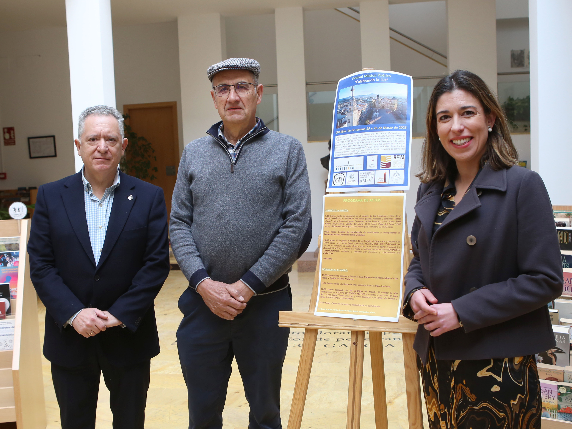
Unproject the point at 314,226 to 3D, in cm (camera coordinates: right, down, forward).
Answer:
(43, 18, 721)

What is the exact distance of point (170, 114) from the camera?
878cm

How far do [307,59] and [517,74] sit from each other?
413 cm

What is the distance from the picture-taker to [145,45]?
866cm

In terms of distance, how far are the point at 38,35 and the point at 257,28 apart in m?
4.01

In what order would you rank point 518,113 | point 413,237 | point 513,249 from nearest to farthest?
point 513,249, point 413,237, point 518,113

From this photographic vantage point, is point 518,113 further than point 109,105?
Yes

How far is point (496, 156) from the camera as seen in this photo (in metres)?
1.38

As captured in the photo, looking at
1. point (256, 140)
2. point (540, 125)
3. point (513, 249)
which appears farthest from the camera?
point (540, 125)

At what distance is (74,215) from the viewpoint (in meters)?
1.80

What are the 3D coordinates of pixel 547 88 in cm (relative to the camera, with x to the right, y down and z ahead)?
(213, -103, 392)

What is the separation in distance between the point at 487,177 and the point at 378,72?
65cm

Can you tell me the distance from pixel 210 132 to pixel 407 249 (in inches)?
36.0

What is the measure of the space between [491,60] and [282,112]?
9.85 feet

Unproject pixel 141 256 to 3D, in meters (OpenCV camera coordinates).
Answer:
(-0.58, 0.17, 1.88)

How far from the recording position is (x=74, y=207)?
182 cm

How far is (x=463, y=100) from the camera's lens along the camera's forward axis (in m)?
1.40

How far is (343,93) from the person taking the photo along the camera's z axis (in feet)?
6.17

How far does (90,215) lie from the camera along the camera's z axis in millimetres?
1840

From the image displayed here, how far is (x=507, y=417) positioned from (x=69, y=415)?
5.06ft

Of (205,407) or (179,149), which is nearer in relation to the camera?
(205,407)

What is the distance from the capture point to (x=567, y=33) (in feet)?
12.7

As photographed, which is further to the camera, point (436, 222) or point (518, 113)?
point (518, 113)
